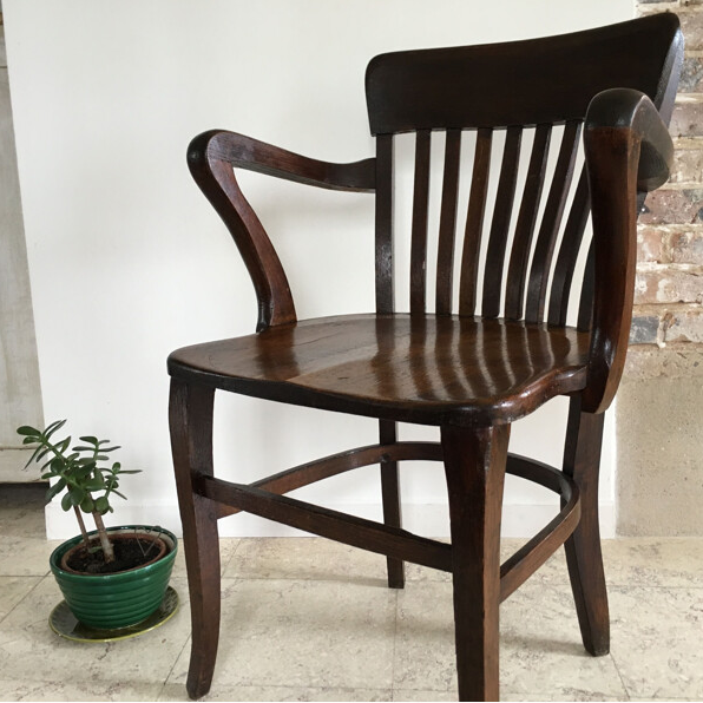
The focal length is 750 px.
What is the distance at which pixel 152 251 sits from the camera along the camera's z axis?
1.48 metres

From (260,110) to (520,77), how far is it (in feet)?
1.75

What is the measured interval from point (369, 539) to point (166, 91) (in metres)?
0.99

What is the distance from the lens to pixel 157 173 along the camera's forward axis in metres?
1.45

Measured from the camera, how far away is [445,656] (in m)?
1.11

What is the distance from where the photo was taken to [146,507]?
1.55 meters

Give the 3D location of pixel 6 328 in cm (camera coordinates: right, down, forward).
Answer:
(-74, -5, 163)

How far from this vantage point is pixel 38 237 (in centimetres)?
148

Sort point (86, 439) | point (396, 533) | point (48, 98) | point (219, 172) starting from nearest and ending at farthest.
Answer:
point (396, 533) < point (219, 172) < point (86, 439) < point (48, 98)

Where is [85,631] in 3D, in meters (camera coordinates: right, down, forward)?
(-0.42, 0.44, 1.19)

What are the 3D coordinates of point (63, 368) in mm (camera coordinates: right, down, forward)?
(-580, 34, 1524)

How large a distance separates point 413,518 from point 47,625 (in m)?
0.69

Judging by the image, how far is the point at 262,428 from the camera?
1.52 m

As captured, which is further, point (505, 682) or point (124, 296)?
point (124, 296)

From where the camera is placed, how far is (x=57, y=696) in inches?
41.4

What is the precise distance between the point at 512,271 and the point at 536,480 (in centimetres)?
31

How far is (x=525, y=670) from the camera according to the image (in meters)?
1.07

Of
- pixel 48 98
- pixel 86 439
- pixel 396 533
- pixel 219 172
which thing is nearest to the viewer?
pixel 396 533

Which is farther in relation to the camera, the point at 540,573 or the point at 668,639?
the point at 540,573

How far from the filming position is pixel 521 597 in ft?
4.20

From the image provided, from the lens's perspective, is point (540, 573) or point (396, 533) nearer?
point (396, 533)

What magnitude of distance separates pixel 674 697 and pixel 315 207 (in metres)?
1.00

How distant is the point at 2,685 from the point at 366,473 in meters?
0.73
